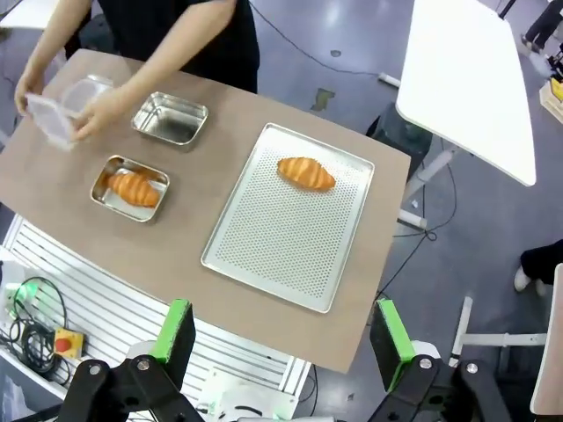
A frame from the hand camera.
Question: How is the golden croissant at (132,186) positioned relative to the camera? Give its x, y, z in cm, where the axes are x right, y up, z backward.
Answer: (-35.2, 7.2, -69.1)

